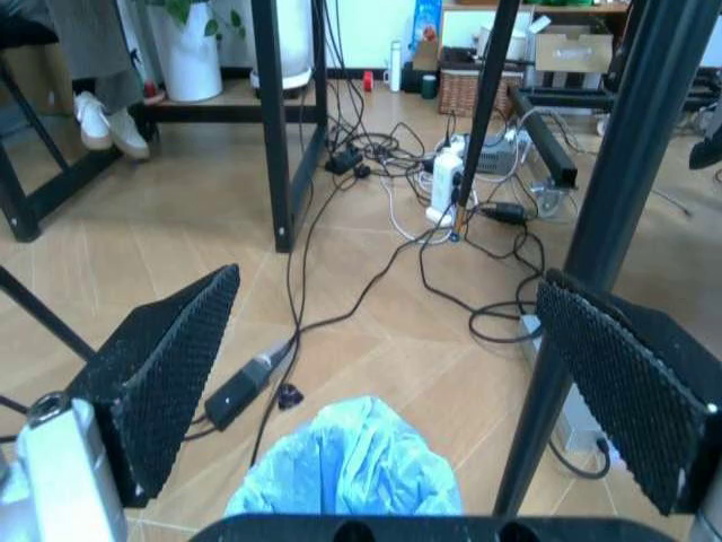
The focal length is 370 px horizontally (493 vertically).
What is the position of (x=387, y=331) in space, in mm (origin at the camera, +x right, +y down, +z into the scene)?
(67, 104, 893)

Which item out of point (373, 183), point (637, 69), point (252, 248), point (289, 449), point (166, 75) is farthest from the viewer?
point (166, 75)

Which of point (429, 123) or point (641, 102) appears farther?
point (429, 123)

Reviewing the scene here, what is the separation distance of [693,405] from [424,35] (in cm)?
242.5

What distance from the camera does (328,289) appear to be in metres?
1.002

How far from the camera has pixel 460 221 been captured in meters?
1.126

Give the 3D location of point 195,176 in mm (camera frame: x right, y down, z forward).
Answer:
(-683, -305, 1508)

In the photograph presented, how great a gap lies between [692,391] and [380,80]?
2.642m

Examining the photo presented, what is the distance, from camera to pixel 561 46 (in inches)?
71.74

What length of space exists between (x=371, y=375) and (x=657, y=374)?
0.743m

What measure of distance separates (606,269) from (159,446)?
37.5cm

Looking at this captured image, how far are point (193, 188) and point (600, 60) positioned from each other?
6.424ft

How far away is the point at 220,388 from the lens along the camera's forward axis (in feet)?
2.423

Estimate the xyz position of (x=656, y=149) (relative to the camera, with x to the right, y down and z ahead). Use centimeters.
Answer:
(23.9, -7.6, 29.4)

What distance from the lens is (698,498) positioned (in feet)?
0.247

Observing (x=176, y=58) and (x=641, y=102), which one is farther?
(x=176, y=58)

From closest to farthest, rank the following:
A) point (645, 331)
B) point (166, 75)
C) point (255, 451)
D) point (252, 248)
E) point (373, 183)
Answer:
1. point (645, 331)
2. point (255, 451)
3. point (252, 248)
4. point (373, 183)
5. point (166, 75)

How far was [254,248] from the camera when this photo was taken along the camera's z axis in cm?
113.8

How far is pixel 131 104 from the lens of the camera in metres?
1.512

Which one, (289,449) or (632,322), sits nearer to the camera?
(632,322)

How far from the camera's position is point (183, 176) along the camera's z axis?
1.510 metres

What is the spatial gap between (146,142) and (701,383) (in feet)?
6.262

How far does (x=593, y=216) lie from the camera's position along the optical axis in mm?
332
